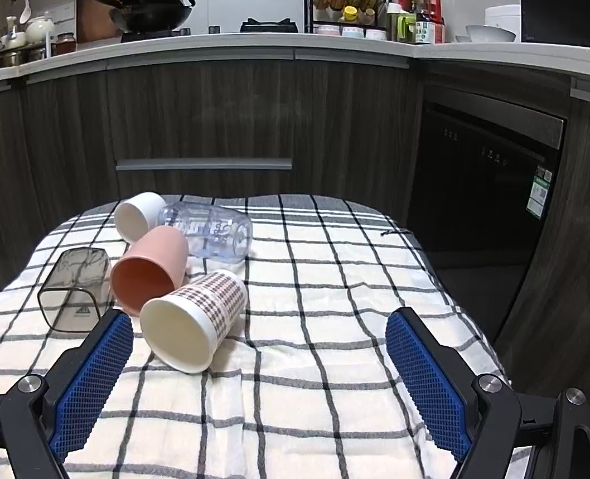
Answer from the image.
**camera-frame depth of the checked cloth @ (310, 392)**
About 274 mm

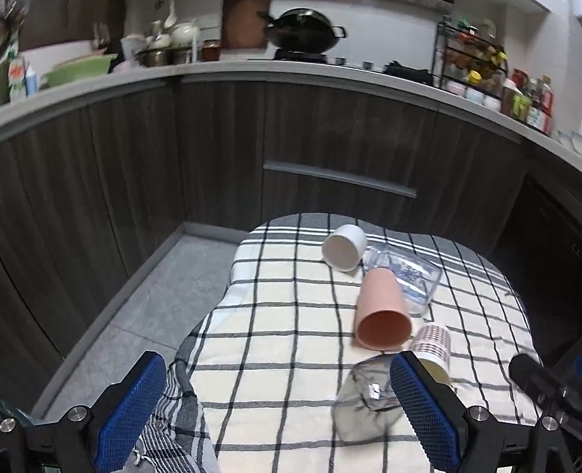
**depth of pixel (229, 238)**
About 1352 mm

